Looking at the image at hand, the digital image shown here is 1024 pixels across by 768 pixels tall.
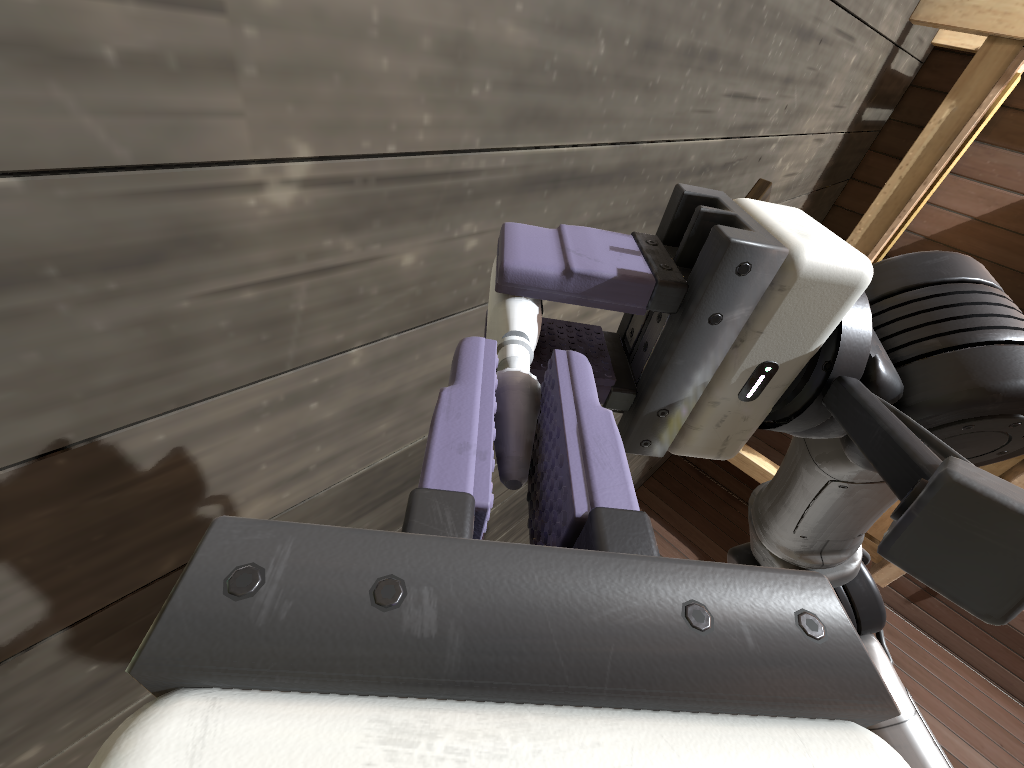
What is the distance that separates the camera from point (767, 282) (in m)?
0.135

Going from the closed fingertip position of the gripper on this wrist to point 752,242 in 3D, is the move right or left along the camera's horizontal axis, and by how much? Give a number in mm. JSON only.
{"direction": "right", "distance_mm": 69}

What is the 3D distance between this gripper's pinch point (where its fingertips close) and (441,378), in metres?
0.406

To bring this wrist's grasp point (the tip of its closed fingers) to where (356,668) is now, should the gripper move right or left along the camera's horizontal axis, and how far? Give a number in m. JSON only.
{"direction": "left", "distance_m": 0.018}

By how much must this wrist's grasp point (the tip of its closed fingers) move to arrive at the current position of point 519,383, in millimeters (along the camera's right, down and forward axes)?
(2, -3, -9)

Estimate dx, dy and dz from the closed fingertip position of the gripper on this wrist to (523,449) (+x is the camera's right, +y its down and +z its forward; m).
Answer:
(0.003, 0.013, -0.022)

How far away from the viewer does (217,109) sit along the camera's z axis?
0.240 m

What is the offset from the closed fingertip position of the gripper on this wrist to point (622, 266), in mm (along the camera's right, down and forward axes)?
(36, -42, 15)

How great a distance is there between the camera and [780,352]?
0.151 meters

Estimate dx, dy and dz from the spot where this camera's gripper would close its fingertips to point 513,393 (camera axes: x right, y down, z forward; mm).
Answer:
(0, -1, -12)

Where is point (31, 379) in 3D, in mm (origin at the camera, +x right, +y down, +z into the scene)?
(-270, -3, 249)

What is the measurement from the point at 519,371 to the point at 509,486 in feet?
0.113

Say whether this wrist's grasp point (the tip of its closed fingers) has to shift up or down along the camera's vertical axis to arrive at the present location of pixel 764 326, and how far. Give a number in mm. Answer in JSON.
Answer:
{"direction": "up", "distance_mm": 22}

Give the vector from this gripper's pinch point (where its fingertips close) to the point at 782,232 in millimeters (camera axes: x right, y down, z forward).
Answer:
(85, -51, 8)

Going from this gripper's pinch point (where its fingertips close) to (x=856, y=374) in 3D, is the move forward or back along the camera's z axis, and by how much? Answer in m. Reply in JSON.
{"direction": "forward", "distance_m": 0.019}

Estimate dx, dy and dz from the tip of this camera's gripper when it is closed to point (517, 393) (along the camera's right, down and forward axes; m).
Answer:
(0.001, -0.001, -0.012)

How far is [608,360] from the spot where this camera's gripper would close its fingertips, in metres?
0.063

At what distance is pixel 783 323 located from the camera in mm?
144
